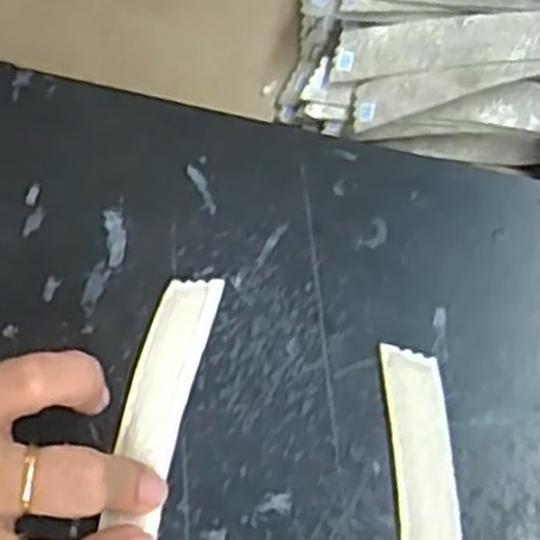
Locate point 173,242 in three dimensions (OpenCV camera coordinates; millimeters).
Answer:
(-33, -10, 316)

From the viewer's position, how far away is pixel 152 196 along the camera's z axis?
1.056ft

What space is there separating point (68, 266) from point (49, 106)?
63 mm

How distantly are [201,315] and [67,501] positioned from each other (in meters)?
0.086

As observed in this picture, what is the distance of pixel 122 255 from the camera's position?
31.5 cm

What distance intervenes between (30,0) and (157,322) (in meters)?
0.158

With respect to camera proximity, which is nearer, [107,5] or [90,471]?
[90,471]

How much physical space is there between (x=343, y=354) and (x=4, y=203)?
12.9 centimetres

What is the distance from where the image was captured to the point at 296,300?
0.310 m

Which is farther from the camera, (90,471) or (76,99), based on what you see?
(76,99)

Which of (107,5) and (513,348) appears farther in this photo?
(107,5)

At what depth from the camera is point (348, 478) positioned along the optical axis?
29.3 cm

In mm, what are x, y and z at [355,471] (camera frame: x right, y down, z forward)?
(26, 63, 294)

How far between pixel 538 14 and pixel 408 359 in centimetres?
13.1

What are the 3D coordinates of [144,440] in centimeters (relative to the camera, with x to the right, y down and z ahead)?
(-4.0, 5.4, 29.2)

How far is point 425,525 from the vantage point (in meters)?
0.289

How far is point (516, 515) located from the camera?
29.1cm

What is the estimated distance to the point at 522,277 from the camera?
0.313m

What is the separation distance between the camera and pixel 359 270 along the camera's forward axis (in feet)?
1.028

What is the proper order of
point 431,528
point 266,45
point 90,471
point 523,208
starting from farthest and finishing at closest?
1. point 266,45
2. point 523,208
3. point 431,528
4. point 90,471

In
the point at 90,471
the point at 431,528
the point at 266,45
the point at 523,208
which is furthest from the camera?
the point at 266,45

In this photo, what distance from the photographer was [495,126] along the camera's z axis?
33.6 centimetres
